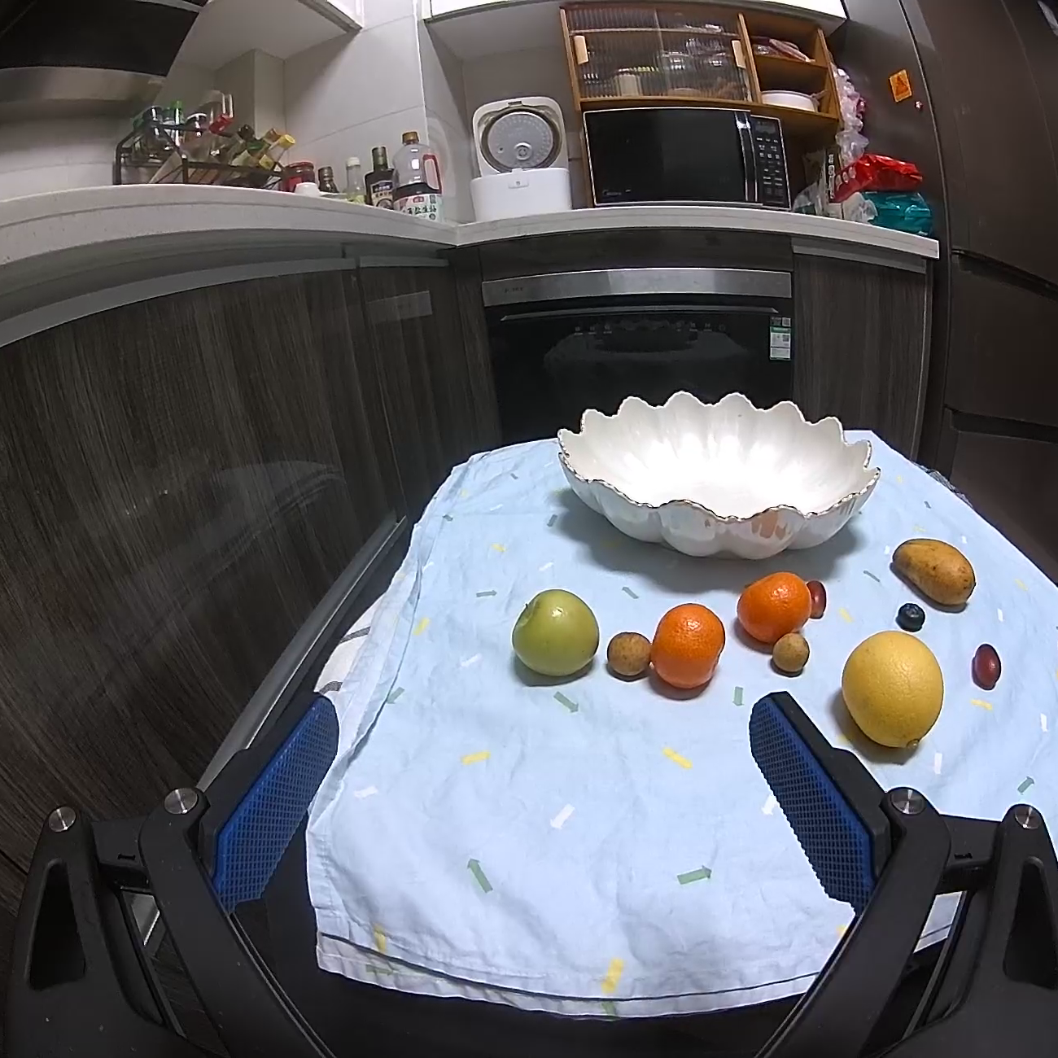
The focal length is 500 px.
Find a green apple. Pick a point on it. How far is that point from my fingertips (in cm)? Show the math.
Where the fingertips would meet: pixel (543, 683), depth: about 13.1 cm
Green apple: pixel (556, 633), depth: about 26.1 cm
Forward = object depth - fingertip depth = 26.1 - 13.1 = 13.0 cm
Right of the fingertips: about 0.7 cm
Down from the fingertips: about 0.8 cm
Distance = sqrt(forward^2 + right^2 + down^2) = sqrt(13.0^2 + 0.7^2 + 0.8^2) = 13.0 cm
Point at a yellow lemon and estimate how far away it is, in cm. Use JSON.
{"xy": [890, 674], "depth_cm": 18.9}
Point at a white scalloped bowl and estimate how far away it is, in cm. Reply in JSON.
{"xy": [701, 479], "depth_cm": 48.9}
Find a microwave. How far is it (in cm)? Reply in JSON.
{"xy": [646, 155], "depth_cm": 79.9}
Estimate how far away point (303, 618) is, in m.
0.42
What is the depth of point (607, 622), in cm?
32.1
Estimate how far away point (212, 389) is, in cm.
29.5
